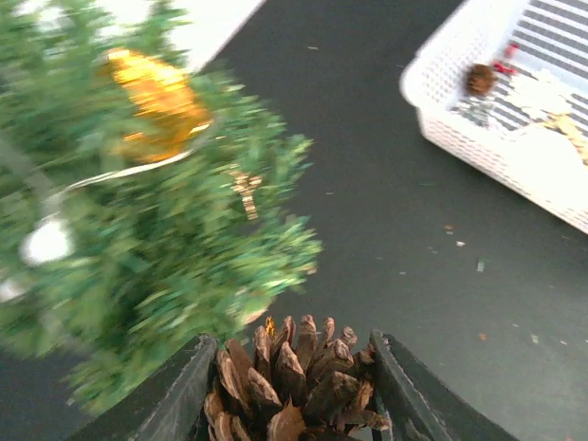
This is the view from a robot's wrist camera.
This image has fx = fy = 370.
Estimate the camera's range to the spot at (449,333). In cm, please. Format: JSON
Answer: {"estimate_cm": 41.1}
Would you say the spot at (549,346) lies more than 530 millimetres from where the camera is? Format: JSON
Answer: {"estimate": false}
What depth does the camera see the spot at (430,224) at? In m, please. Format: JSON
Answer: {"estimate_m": 0.462}
